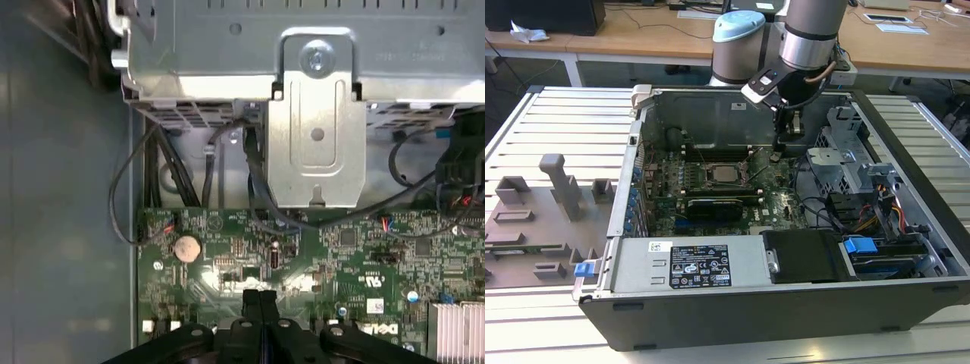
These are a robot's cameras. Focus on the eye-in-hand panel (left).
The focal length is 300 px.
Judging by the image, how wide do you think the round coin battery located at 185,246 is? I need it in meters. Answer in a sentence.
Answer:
The round coin battery located at 185,246 is approximately 0.020 meters in width.
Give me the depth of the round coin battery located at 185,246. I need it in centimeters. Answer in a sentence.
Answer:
The z-distance from the camera to the round coin battery located at 185,246 is 22.6 centimeters.
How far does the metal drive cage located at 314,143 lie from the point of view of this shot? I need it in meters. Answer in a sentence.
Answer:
Relative to the camera, the metal drive cage located at 314,143 sits at a depth of 0.147 meters.
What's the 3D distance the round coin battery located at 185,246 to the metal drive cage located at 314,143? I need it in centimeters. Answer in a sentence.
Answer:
The round coin battery located at 185,246 and the metal drive cage located at 314,143 sit about 12.9 centimeters from each other.
